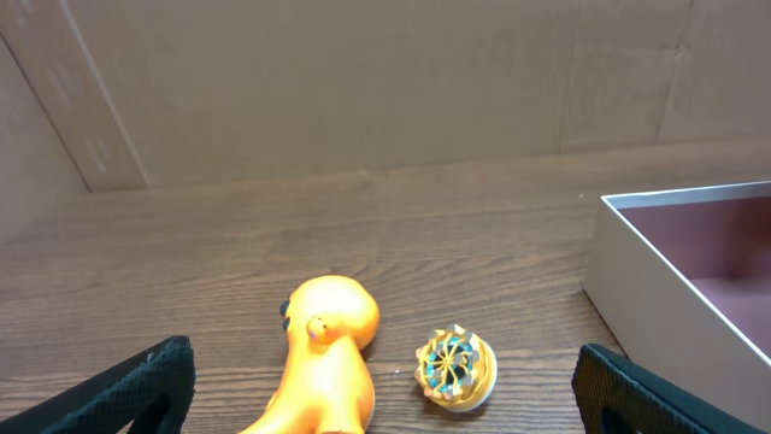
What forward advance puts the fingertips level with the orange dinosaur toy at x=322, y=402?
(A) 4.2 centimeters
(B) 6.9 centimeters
(B)

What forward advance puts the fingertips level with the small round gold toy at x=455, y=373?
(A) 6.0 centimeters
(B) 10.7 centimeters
(B)

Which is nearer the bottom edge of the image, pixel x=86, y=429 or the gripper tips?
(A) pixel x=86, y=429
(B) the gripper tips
(A)

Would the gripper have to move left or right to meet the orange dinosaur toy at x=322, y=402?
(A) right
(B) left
(B)

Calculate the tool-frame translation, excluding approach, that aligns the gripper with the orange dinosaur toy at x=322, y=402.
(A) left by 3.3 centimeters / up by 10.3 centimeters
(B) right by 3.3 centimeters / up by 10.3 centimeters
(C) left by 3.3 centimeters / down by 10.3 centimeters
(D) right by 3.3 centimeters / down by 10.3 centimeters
(C)

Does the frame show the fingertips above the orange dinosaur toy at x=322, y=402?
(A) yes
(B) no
(A)

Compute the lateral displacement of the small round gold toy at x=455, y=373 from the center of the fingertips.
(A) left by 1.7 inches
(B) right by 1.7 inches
(B)

